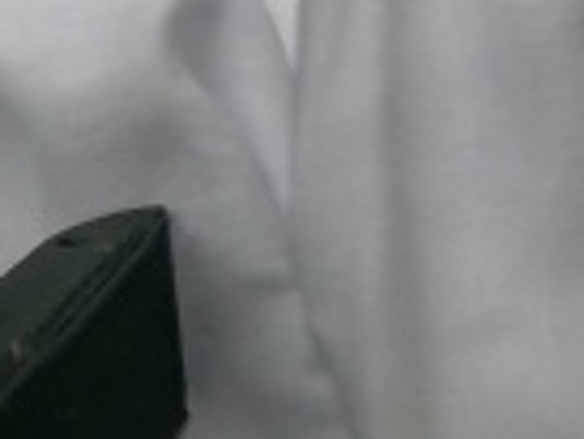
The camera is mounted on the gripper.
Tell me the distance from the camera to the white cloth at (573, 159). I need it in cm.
About 9.0 cm.
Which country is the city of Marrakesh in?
Morocco
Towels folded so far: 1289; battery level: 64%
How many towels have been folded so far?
1289 towels
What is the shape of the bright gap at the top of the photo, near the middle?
A narrow triangle pointing down
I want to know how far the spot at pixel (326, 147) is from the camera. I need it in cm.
About 9.7 cm.
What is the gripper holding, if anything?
Nothing that can be seen
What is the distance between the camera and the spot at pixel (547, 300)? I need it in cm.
About 9.0 cm.
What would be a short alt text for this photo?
Blurry close-up of pale, folded fabric
